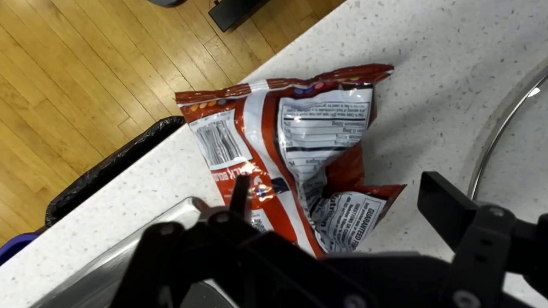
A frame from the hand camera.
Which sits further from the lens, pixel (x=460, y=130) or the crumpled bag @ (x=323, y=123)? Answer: pixel (x=460, y=130)
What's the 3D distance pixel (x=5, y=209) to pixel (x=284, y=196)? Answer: 140.6 cm
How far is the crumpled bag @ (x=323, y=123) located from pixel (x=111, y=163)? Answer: 52.8 cm
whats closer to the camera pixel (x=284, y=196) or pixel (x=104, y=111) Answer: pixel (x=284, y=196)
